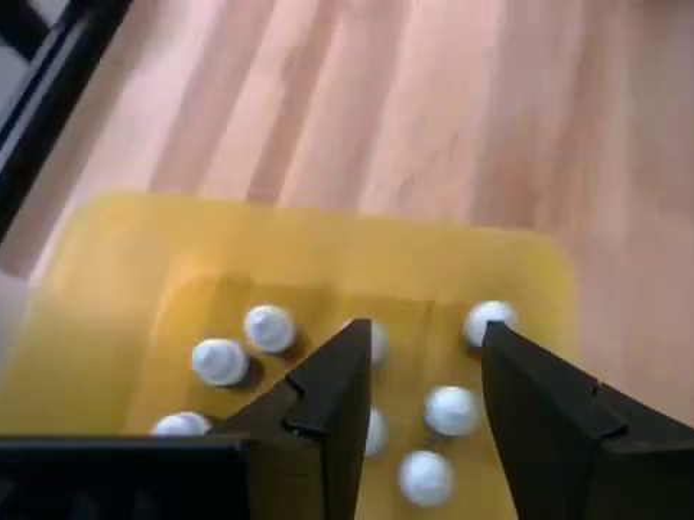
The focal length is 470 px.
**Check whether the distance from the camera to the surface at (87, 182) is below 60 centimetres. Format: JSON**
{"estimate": true}

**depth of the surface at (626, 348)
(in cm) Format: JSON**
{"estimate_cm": 20.4}

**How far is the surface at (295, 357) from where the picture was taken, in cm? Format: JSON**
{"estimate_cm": 22.0}

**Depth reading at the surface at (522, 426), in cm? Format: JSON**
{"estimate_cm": 7.9}

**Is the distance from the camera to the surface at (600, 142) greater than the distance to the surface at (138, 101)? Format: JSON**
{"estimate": false}

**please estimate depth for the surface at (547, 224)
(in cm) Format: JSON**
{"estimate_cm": 23.2}

